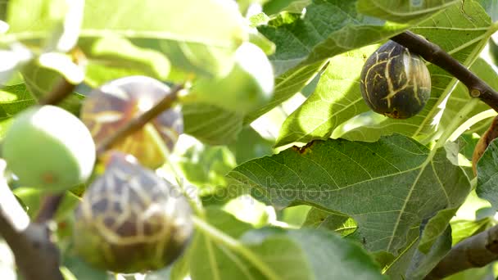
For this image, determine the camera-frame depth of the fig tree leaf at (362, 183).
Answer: 60.7 cm
